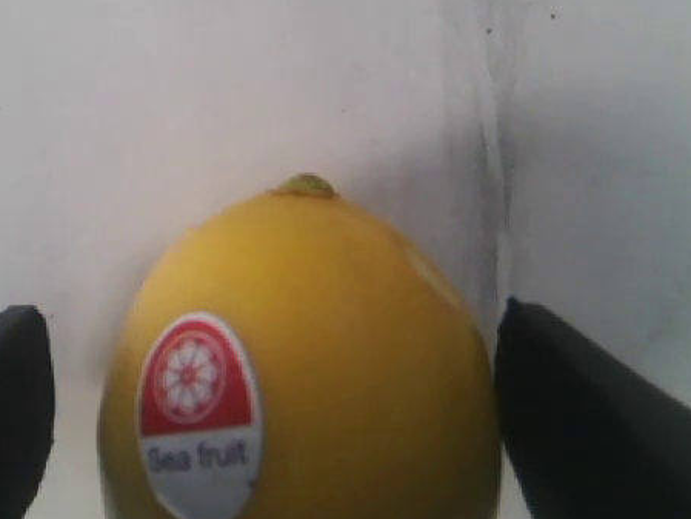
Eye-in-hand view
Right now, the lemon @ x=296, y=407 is 31 millimetres from the gripper tips.
